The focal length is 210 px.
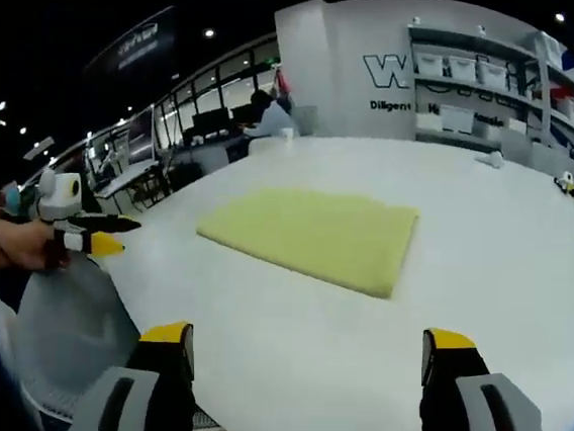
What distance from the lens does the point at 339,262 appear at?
0.876 feet

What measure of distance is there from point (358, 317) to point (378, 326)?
2.4cm

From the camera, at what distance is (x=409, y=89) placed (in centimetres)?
192.6

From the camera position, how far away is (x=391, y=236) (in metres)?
0.291

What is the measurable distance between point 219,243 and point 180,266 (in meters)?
0.083

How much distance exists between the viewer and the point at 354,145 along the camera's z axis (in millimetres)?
895

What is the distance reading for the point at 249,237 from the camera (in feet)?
1.178

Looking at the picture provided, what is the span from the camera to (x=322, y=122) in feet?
8.454

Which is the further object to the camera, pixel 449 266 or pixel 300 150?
pixel 300 150

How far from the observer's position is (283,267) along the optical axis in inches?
11.23

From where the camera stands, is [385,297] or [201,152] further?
[201,152]

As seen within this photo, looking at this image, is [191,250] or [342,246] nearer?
[342,246]

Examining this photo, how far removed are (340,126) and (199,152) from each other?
1.813 m

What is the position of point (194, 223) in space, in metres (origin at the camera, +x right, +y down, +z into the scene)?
(-0.211, 0.014, 0.458)

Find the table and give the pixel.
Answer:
(494,242)

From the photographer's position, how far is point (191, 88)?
4.410 meters

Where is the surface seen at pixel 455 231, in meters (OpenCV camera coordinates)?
(0.274, 0.020, 0.272)

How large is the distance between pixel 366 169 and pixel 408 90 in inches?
89.69
